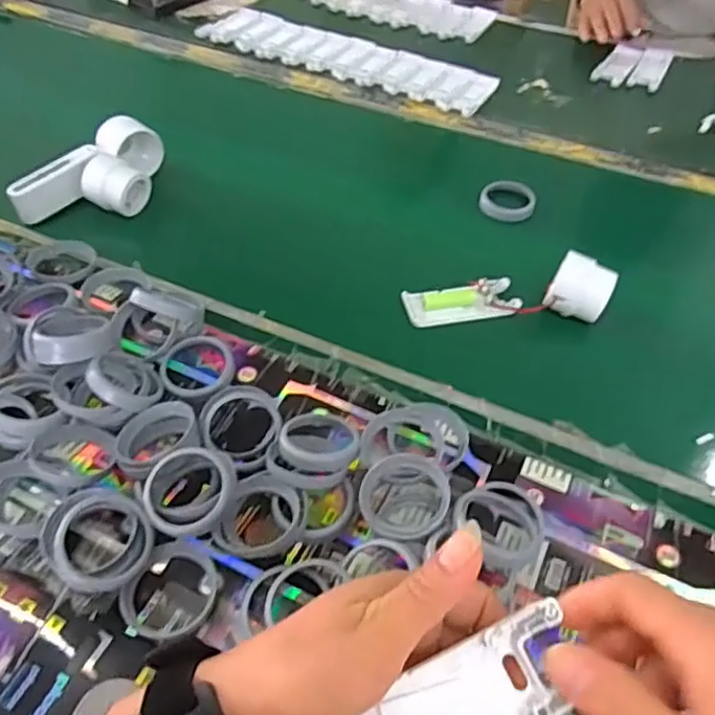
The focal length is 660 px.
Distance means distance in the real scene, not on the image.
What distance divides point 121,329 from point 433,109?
1.671 feet

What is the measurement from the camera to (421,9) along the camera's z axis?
3.391 feet

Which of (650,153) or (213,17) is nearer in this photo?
(650,153)

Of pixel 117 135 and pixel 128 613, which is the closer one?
pixel 128 613

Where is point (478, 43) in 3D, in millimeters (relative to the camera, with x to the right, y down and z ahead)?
(180, -467, 984)

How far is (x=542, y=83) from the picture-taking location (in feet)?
3.007

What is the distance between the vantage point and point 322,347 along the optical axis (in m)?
0.575

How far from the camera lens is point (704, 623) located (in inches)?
9.43

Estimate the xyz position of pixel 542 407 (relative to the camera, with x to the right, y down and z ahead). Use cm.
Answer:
(53.9, 14.6, 193.2)

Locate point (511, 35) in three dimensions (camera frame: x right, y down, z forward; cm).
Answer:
(23.5, -49.2, 101.0)

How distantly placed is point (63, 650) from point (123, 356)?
0.713ft

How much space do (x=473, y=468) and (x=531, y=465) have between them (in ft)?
0.144

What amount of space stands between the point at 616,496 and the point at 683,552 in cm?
5.5

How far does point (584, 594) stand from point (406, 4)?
1009 mm

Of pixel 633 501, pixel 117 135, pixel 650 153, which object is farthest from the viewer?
pixel 650 153

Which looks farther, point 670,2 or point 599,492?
point 670,2

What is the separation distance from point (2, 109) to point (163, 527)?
126.0 centimetres

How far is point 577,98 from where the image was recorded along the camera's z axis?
0.895m

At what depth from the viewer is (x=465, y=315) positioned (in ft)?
2.063

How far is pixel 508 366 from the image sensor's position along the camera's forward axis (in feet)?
6.214

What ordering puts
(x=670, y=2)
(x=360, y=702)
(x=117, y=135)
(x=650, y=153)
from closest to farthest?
(x=360, y=702)
(x=117, y=135)
(x=650, y=153)
(x=670, y=2)

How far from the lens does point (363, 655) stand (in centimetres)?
24.9

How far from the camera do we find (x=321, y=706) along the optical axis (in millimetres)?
243
